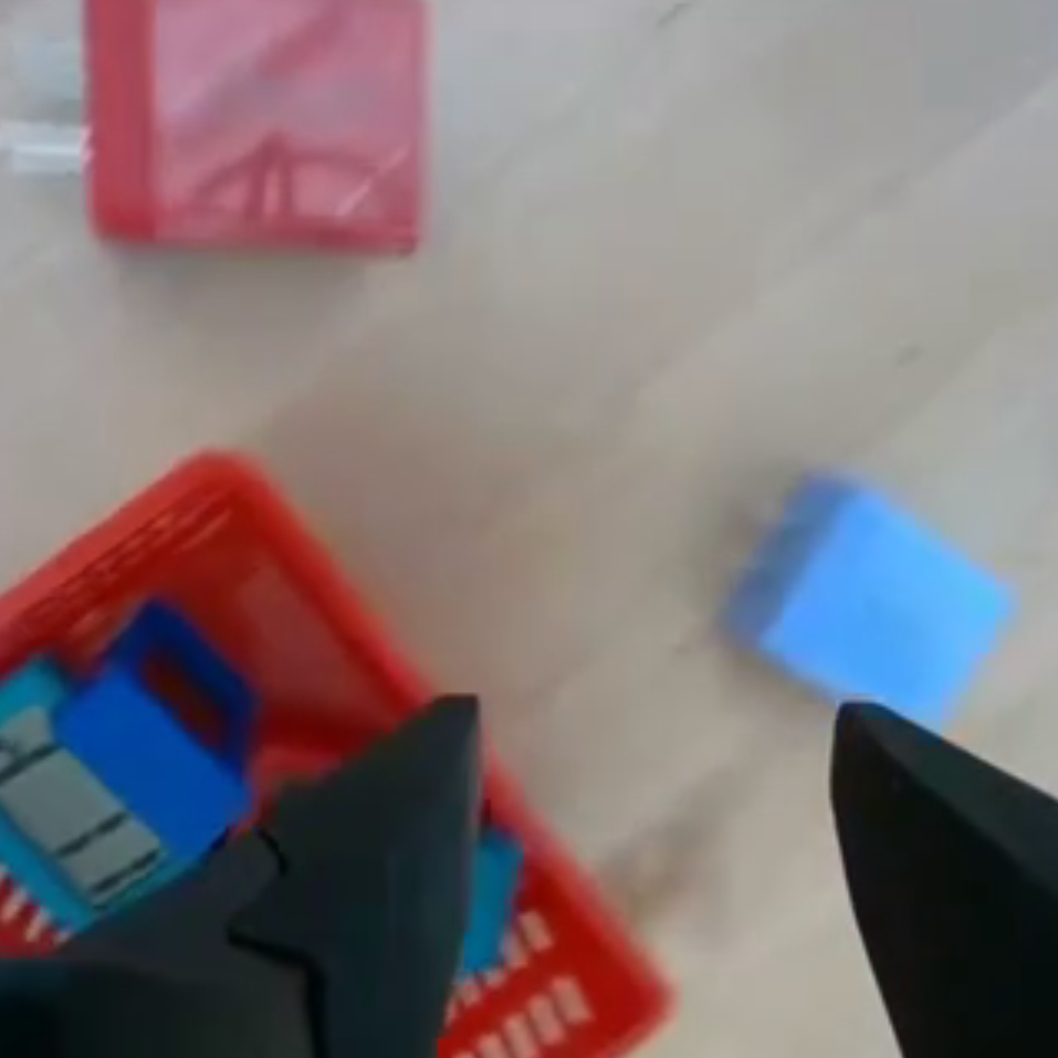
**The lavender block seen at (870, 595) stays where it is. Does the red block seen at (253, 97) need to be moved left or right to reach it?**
right

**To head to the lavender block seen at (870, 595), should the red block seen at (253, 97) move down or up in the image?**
down

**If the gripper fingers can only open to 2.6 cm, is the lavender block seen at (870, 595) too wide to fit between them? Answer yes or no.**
Yes.

